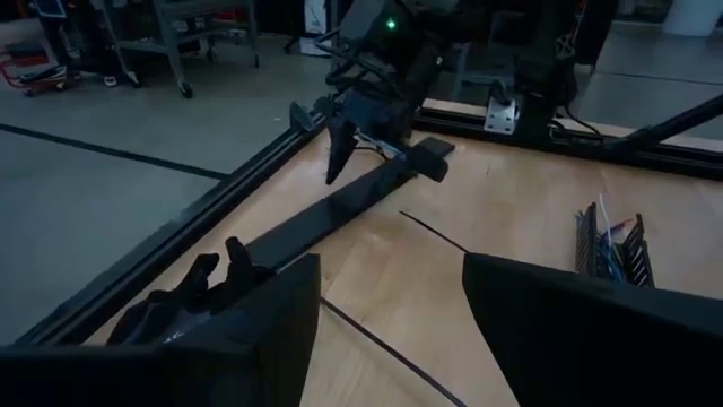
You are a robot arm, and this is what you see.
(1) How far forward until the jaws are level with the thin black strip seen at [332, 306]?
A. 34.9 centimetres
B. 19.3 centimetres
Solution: B
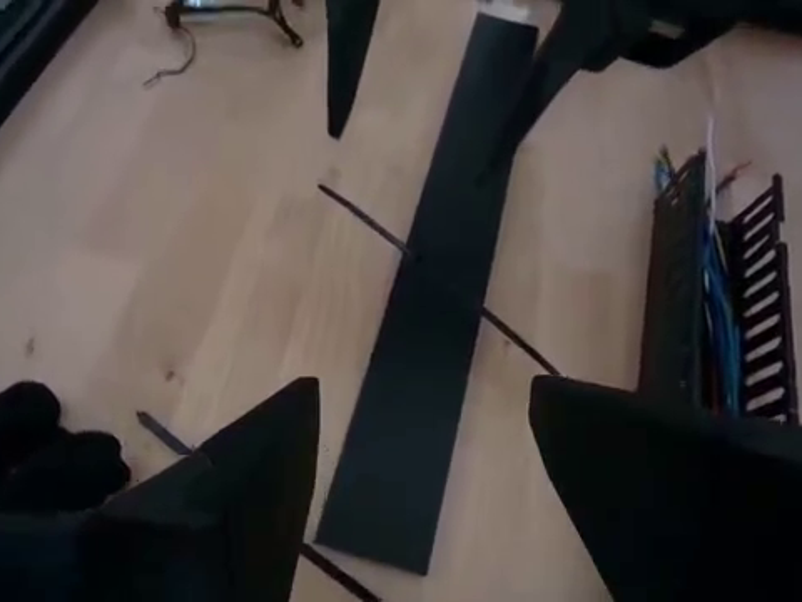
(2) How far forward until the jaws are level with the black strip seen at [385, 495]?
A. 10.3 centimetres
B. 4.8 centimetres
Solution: A
